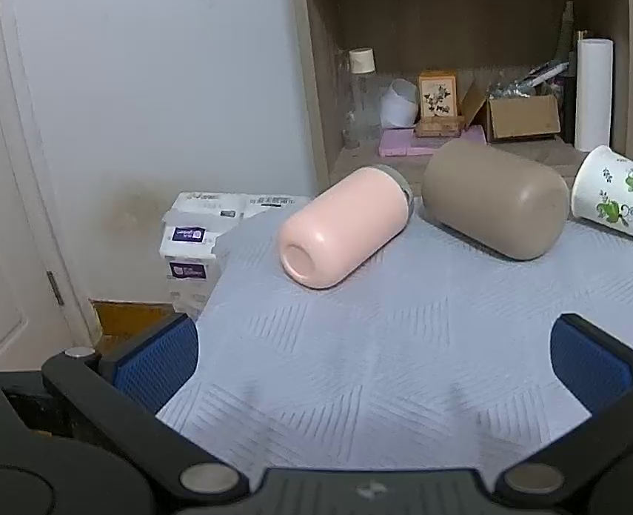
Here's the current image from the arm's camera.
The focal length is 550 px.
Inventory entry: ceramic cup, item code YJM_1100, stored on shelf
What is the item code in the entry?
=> YJM_1100
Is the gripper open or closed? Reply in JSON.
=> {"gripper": "open"}
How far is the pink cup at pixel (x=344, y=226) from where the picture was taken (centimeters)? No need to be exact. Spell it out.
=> forty centimetres
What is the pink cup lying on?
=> a pale cloth
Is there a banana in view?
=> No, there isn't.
